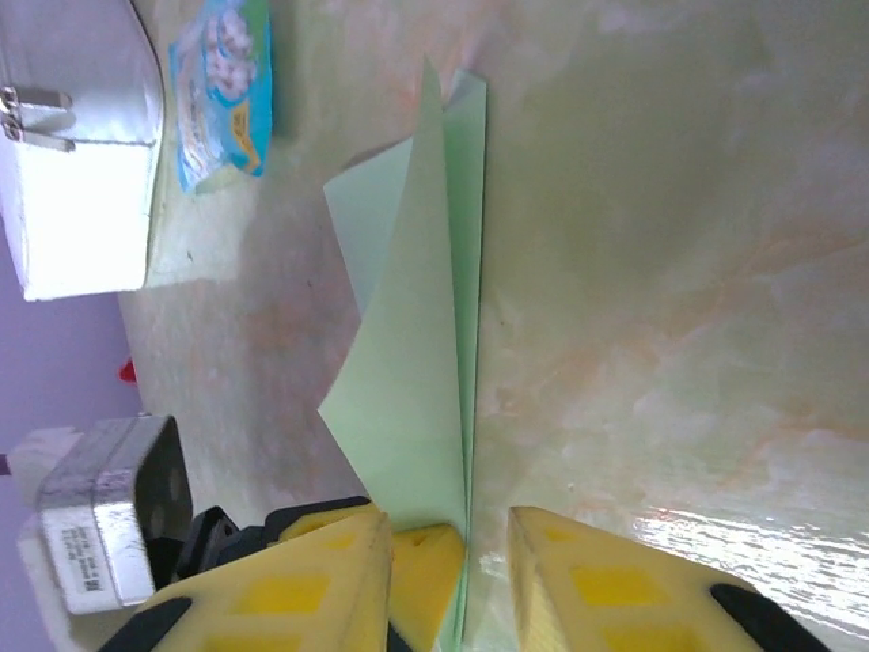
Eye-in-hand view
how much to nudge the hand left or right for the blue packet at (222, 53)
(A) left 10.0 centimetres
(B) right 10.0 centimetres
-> A
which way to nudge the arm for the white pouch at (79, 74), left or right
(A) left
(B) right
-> A
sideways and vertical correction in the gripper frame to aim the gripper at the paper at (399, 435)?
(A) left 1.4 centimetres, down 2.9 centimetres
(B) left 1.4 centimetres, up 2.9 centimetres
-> A
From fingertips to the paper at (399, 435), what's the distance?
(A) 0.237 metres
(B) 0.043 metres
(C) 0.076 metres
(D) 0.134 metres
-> C
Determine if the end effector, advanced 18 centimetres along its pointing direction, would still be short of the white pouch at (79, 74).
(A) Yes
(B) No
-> A
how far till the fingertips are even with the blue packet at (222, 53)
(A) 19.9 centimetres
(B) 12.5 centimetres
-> A
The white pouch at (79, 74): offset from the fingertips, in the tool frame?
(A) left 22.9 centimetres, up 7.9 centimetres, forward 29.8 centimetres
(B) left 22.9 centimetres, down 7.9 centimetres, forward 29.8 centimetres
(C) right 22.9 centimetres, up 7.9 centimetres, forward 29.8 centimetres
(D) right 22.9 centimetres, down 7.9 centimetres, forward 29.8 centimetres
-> A
